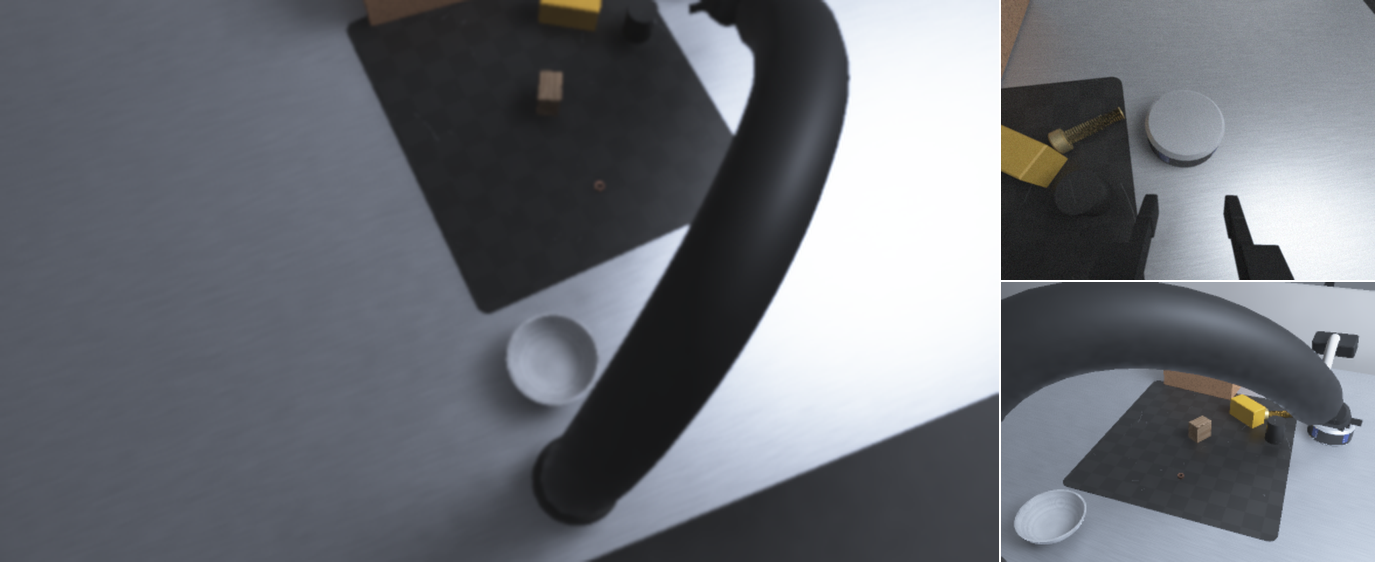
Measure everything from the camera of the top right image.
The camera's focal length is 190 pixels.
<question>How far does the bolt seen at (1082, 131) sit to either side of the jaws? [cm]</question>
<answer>From here, 11.6 cm left.</answer>
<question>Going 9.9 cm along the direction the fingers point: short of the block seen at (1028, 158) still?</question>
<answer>nope</answer>
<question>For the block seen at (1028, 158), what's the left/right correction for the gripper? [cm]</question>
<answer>That's 13.9 cm left.</answer>
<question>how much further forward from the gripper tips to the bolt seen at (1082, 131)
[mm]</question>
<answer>88 mm.</answer>
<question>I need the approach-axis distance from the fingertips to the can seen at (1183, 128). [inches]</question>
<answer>3.4 in from the fingertips.</answer>
